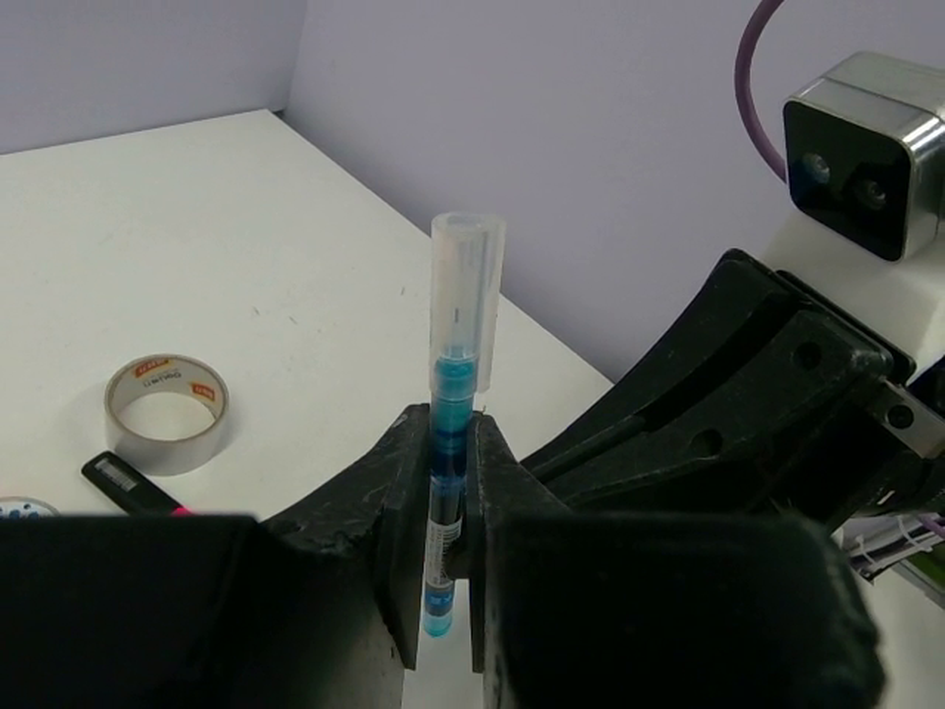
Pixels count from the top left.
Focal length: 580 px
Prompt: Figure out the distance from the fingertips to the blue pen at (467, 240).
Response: Around 5.5 cm.

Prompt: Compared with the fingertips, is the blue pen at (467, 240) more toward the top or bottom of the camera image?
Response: Top.

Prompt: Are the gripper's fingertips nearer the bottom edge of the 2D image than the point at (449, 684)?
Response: No.

